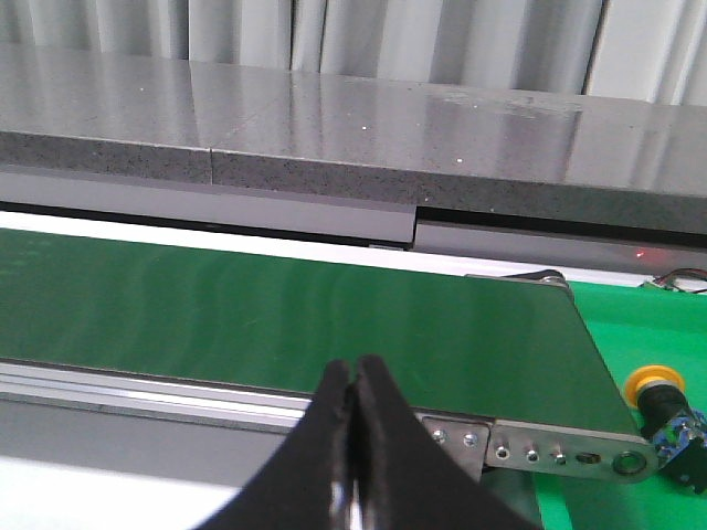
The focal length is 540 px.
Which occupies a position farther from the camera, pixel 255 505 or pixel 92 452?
pixel 92 452

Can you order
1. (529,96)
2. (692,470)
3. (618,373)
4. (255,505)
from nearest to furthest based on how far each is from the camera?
(255,505) → (692,470) → (618,373) → (529,96)

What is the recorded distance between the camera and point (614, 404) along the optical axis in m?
0.29

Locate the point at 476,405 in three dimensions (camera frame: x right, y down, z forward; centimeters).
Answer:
(6.5, 7.9, 28.0)

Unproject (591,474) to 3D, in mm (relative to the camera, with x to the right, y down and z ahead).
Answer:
(120, 110, 273)

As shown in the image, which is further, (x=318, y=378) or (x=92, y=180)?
(x=92, y=180)

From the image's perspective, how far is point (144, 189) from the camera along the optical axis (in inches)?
23.44

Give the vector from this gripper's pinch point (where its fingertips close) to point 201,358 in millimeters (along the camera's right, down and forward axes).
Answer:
(-84, 26, 182)

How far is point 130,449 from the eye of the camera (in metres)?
0.33

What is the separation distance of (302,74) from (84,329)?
2.722 feet

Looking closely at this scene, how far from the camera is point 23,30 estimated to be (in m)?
1.16

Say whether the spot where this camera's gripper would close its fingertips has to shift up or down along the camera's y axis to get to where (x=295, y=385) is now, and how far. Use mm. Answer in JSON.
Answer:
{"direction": "down", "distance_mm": 38}

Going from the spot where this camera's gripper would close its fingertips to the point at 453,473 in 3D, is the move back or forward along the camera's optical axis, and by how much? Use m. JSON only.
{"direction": "back", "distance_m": 0.044}

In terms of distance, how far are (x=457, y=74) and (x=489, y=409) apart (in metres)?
0.98

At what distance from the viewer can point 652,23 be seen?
3.373ft

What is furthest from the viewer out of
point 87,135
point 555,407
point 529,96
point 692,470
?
point 529,96

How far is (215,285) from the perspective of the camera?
0.37m

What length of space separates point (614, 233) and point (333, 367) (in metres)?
0.56

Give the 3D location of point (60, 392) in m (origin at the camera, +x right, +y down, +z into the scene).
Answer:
(-0.154, 0.075, 0.292)

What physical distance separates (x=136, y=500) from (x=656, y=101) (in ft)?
3.76

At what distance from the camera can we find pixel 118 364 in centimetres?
28.8

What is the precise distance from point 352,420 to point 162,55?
1207mm

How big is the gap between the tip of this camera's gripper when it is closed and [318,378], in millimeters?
179

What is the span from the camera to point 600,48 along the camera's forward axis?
3.490ft

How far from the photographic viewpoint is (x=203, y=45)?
3.712 ft

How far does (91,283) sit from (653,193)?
1.667 feet

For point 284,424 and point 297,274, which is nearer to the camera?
point 284,424
